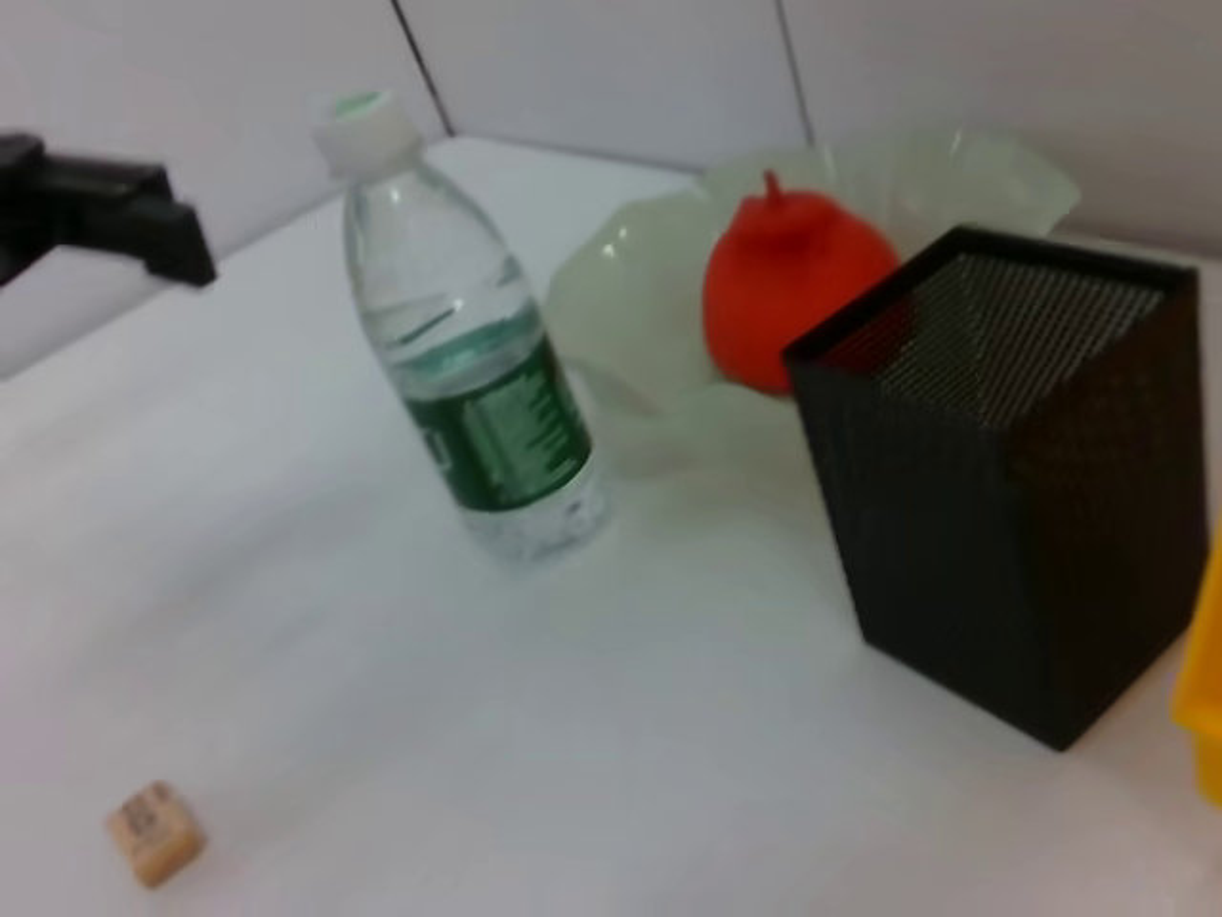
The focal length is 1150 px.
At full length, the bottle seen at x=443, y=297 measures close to 18.0 cm.
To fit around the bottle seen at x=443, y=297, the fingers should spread 5.6 cm.
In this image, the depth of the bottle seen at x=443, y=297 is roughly 38.4 cm.
